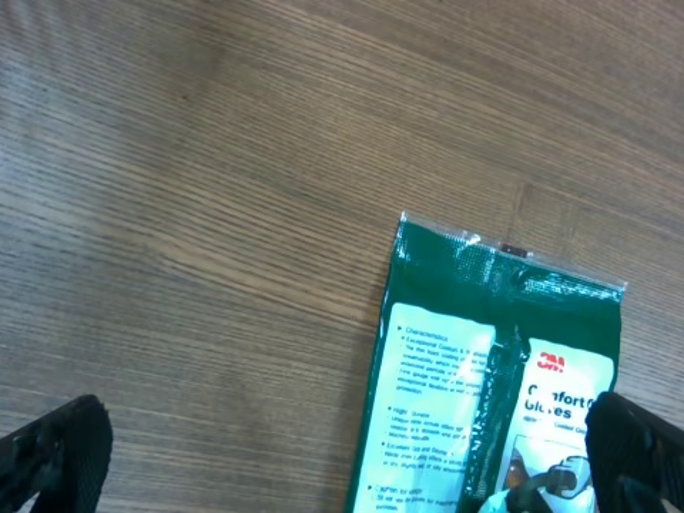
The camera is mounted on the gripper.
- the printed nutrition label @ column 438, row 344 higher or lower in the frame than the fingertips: higher
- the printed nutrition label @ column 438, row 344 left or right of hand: right
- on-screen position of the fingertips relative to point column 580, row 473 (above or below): above
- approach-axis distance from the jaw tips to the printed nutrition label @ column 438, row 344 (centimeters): 10
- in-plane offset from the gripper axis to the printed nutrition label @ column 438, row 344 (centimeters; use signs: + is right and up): 4, -6
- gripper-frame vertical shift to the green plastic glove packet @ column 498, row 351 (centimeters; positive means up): -6
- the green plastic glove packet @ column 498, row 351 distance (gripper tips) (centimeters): 14
